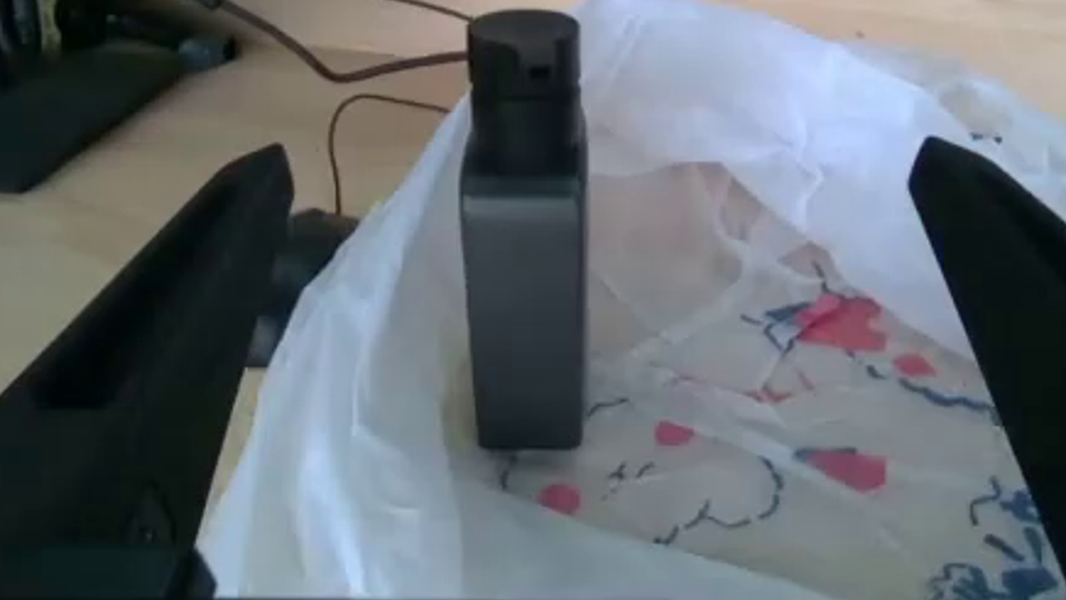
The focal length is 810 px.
- What's the actual width across the dark grey bottle at pixel (523, 263)?
- about 3.5 centimeters
- What is the direct line distance between the dark grey bottle at pixel (523, 263) and the white plastic shopping bag at pixel (822, 153)?
- about 18.4 centimeters
- Need depth of the white plastic shopping bag at pixel (822, 153) from the camera.
- about 35.9 centimeters
- how long the dark grey bottle at pixel (523, 263) in real life
- about 14.2 centimeters
- How far away from the viewer does the dark grey bottle at pixel (523, 263) sit?
- about 23.3 centimeters
